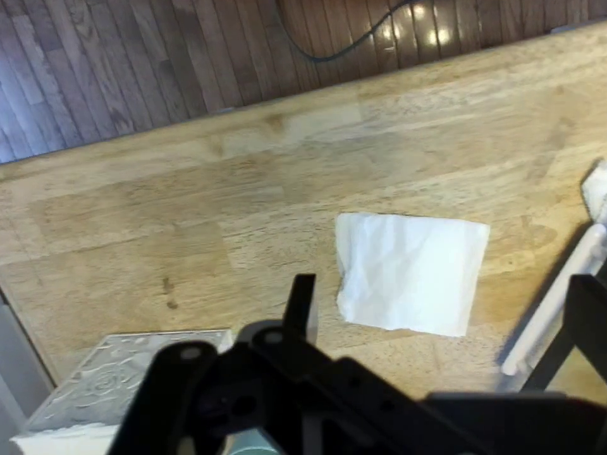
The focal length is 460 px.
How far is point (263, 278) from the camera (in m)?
0.55
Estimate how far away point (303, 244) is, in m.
0.53
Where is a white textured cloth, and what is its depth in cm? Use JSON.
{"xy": [410, 256], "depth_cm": 52.1}
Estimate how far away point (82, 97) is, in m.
1.25
